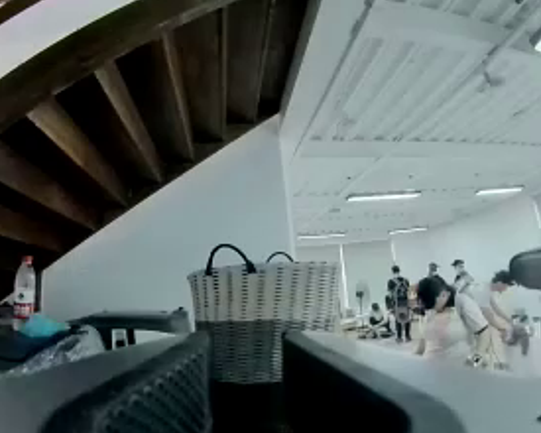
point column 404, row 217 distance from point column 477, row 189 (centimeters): 136
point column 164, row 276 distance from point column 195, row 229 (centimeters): 41
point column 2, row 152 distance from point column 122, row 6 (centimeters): 77
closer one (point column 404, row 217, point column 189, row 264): point column 189, row 264
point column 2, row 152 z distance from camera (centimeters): 92
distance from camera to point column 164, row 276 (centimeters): 201
